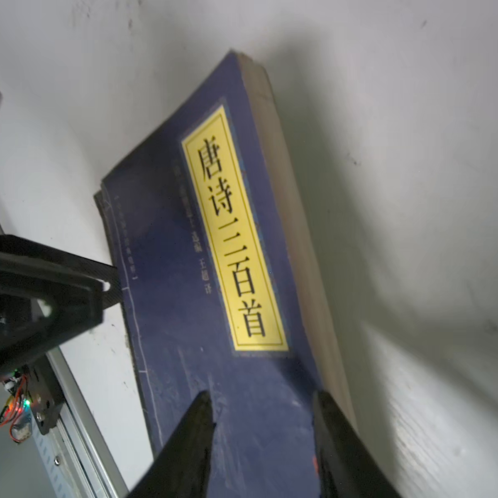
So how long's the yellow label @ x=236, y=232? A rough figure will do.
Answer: That's around 10 centimetres.
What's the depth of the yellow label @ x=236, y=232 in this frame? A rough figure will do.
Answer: Maybe 12 centimetres.
